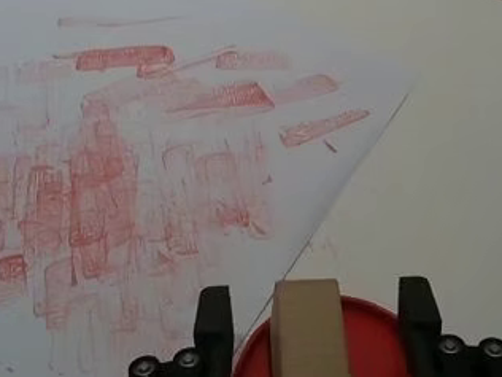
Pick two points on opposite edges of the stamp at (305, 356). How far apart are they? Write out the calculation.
True size ≈ 1.7 cm
Edge pixels: (273, 359), (347, 354)
Size in the image = √((347 − 273)² + (359 − 354)²) = 74 px
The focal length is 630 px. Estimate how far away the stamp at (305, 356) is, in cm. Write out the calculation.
Depth = focal length × true size ÷ size in the image = 630 × 1.7 ÷ 74 = 14.5 cm
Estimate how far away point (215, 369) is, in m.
0.144
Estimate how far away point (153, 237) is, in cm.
22.8
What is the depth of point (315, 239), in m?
0.237
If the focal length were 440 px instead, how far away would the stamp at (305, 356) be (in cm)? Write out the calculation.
Depth = focal length × true size ÷ size in the image = 440 × 1.7 ÷ 74 = 10.1 cm
